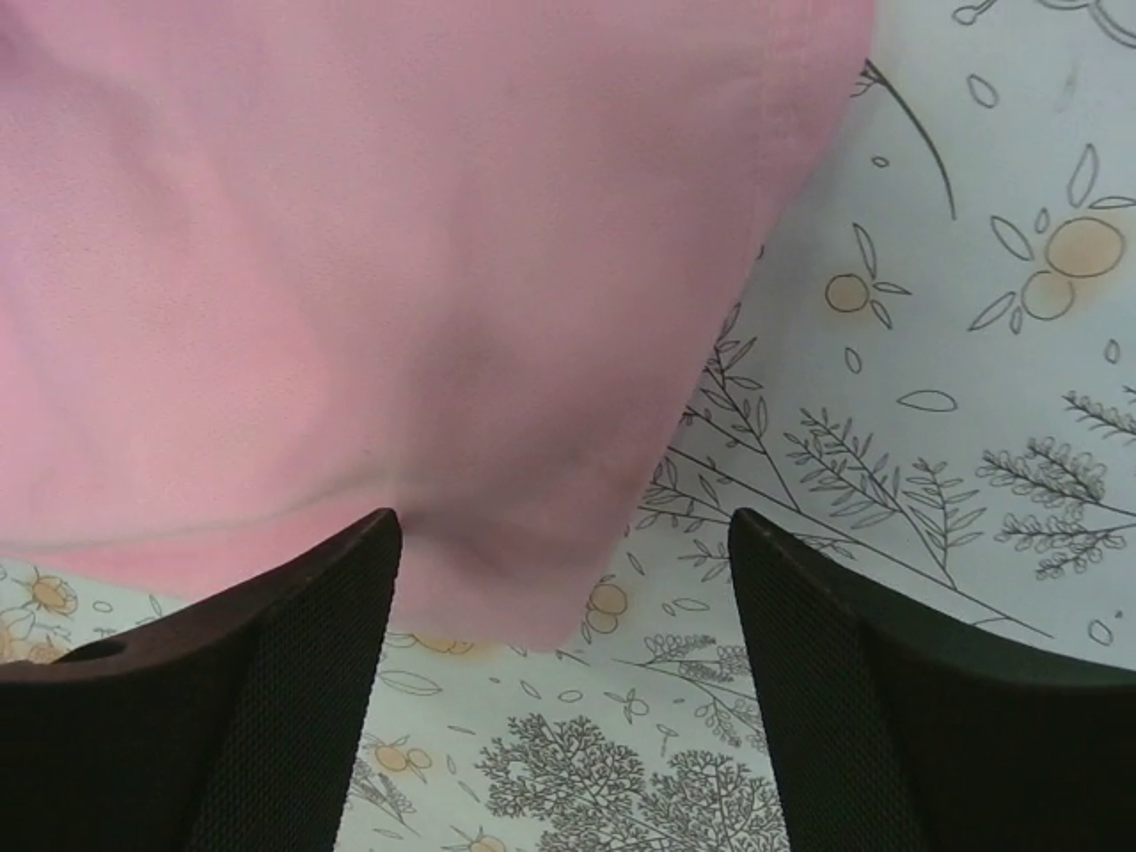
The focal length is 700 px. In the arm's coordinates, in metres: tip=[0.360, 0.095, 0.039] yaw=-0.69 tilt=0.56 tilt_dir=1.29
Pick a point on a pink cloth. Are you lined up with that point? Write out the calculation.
Pink cloth: at (345, 258)
Going straight down, the gripper lands at: (575, 499)
Gap right in the image: about -0.050 m
Gap up in the image: about 0.053 m
Image right, in the arm's axes = (cos(yaw), sin(yaw)) = (cos(-0.69), sin(-0.69)) = (0.771, -0.637)
Image up, in the arm's axes = (-sin(yaw), cos(yaw)) = (0.637, 0.771)
Move = gap right * image right + gap up * image up = -0.050 * (0.771, -0.637) + 0.053 * (0.637, 0.771) = (-0.005, 0.073) m
New position = tip + move = (0.360, 0.095) + (-0.005, 0.073) = (0.355, 0.168) m
Distance to move = sqrt((-0.005)^2 + 0.073^2) = 0.073 m
Lined up (within 0.02 m)? 0.073 >= 0.02, so no
